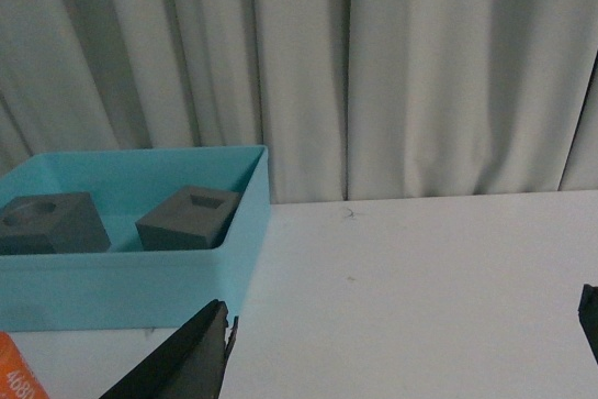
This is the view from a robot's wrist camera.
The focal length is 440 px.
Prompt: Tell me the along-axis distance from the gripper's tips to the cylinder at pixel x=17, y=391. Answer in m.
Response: 0.14 m

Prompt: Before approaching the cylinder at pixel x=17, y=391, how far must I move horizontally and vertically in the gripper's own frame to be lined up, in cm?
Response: 27 cm left, then 22 cm down

